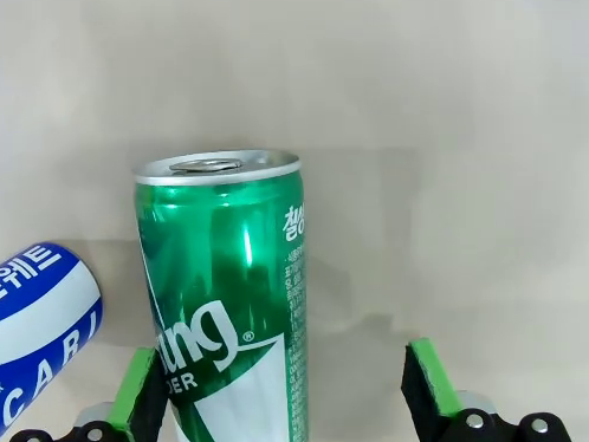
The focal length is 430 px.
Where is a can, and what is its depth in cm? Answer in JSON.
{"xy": [220, 215], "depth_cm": 10.3}
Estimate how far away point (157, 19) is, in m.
0.140
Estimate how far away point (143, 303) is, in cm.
17.8
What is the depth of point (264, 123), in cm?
14.8
